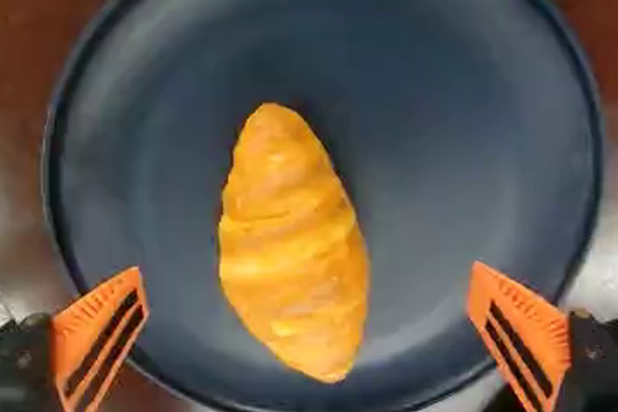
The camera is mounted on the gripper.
- longest extent of the croissant: 12 centimeters.
- the croissant est. width: 6 centimeters.
- measured distance the croissant to the dark plate: 10 centimeters.
- sensor-to-croissant distance: 16 centimeters.
- depth of the dark plate: 18 centimeters.
